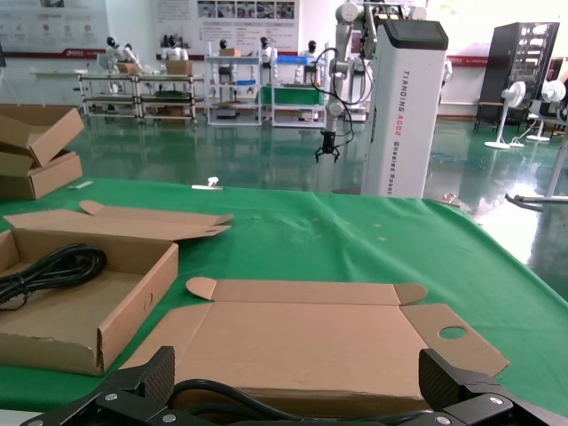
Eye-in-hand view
Q: What is the distance between the camera and the lid seen at (311,341) in cm? Round it. Say it as you would aloud. If something is missing from the image, reply missing.
A: Thirty-three centimetres.
